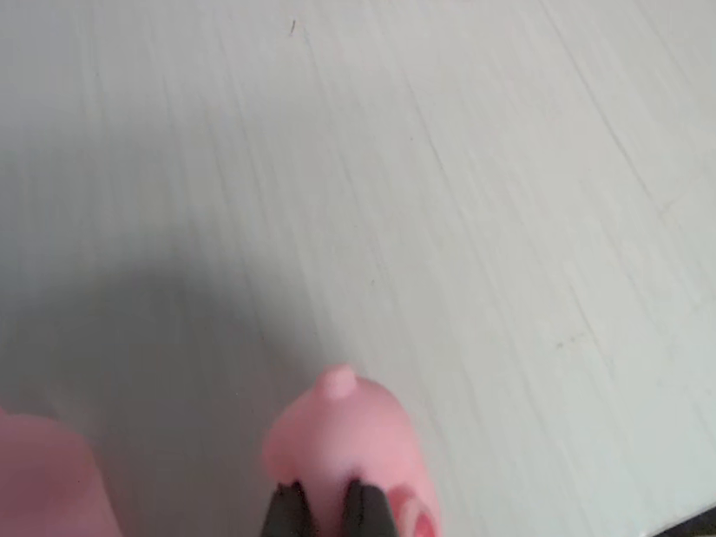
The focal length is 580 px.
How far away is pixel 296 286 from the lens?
137 mm

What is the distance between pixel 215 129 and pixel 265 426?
0.069m

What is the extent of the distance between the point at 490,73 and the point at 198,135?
0.282 ft

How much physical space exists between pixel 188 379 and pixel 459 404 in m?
0.059

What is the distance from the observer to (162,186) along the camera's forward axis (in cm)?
13.8

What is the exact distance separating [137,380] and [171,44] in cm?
8.3

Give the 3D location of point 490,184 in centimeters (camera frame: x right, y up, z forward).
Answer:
(3.5, 2.2, 15.5)

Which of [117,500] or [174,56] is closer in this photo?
[117,500]

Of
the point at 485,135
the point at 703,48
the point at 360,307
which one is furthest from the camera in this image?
the point at 703,48

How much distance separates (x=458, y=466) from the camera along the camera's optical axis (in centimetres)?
13.1

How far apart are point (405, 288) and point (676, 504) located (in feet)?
0.237

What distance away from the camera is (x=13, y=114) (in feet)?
0.449

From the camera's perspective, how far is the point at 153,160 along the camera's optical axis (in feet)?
0.459

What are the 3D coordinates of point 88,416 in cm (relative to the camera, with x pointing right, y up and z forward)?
(-5.4, -2.7, 12.0)

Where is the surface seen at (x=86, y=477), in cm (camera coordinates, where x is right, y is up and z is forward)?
(-4.7, -3.3, 10.4)

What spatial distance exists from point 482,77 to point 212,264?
0.092m

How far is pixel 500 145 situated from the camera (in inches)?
6.30

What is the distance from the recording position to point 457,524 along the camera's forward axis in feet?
0.418

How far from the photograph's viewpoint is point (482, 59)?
0.169 meters

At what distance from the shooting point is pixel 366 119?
155 mm

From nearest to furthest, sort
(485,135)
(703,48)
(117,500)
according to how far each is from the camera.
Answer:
(117,500)
(485,135)
(703,48)

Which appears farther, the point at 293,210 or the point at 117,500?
the point at 293,210
